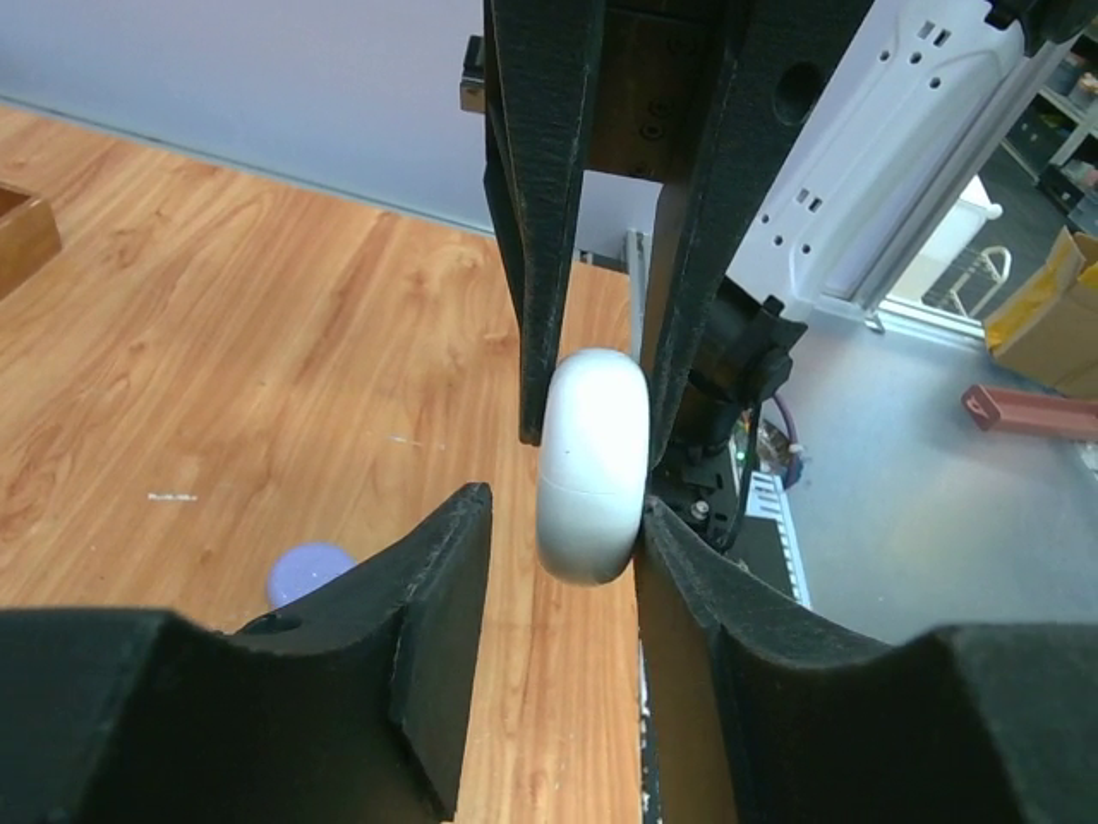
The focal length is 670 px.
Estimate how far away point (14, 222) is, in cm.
45.6
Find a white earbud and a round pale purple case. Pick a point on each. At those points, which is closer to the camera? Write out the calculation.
White earbud: pixel (592, 464), depth ≈ 11.8 cm
Round pale purple case: pixel (306, 567), depth ≈ 36.8 cm
Compare the depths: 11.8 < 36.8
Closer: white earbud
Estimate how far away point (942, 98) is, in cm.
37.1
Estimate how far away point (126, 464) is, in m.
0.403
